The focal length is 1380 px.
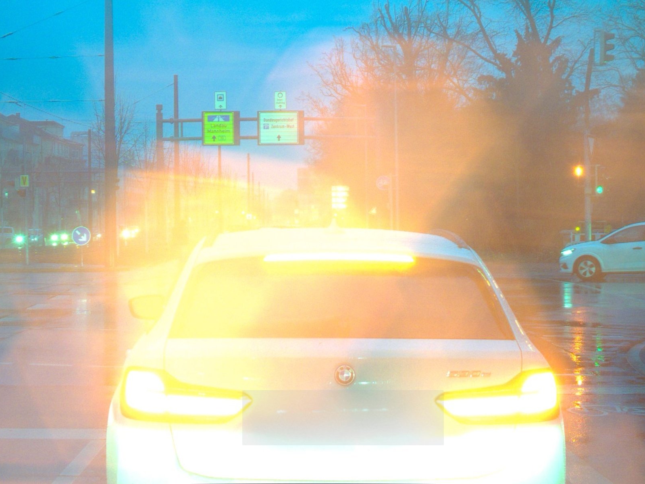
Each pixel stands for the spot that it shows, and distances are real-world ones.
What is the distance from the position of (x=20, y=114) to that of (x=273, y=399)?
45.0 m

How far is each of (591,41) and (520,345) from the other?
1235 cm

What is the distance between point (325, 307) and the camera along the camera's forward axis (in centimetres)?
491

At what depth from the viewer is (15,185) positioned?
48.4 m

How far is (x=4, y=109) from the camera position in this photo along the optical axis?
158ft

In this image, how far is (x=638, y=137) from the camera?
656 inches

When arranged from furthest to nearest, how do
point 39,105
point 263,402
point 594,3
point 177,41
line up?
point 177,41 → point 39,105 → point 594,3 → point 263,402

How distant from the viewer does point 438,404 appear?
4.88m

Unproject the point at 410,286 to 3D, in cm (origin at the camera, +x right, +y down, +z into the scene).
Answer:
(31, 15, 488)

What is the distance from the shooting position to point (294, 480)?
484 cm

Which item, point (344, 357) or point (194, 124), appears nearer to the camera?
point (344, 357)

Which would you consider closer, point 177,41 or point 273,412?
point 273,412

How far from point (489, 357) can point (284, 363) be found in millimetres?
729

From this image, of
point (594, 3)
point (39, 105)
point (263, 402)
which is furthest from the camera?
point (39, 105)

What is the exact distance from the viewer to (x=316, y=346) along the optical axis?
4889 millimetres

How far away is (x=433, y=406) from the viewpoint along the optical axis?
491cm

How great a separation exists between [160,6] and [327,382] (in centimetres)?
6500

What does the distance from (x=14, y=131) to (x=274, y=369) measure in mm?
44894

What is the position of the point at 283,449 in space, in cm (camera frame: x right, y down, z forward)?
(-14, 72, 485)

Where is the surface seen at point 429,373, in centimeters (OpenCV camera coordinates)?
(38, 46, 486)

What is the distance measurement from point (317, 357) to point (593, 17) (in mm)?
12647

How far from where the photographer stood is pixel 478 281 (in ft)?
16.2
